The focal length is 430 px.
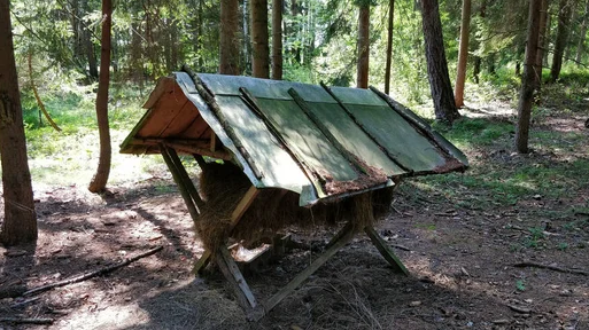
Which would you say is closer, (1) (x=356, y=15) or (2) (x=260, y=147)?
(2) (x=260, y=147)

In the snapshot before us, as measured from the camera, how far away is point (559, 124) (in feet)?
46.6

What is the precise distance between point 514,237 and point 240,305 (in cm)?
463

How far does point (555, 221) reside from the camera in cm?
709

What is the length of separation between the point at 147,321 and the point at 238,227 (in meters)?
1.25

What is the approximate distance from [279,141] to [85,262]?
3.59 meters

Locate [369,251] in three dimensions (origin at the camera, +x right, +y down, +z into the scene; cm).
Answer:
(109, 126, 618)

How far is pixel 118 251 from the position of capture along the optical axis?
628 cm

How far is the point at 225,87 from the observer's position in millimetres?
4309

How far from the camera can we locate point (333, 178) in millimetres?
3737

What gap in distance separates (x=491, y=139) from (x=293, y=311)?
1009 centimetres

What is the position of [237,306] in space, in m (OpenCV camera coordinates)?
(-0.59, 1.48, 4.47)

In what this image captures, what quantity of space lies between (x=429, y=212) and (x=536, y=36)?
541 cm

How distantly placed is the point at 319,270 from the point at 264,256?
0.73m

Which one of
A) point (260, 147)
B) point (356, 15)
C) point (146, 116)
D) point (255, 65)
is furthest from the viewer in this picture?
point (356, 15)

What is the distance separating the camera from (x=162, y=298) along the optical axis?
470 cm

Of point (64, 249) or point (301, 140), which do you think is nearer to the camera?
point (301, 140)

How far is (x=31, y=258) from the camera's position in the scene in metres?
5.82

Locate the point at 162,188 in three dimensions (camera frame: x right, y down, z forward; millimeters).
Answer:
(-3010, 541, 9953)

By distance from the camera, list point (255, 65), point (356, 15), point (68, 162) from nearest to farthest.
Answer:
point (255, 65)
point (68, 162)
point (356, 15)

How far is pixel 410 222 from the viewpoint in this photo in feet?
24.4

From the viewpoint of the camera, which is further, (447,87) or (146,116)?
(447,87)

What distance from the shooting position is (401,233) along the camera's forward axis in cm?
694
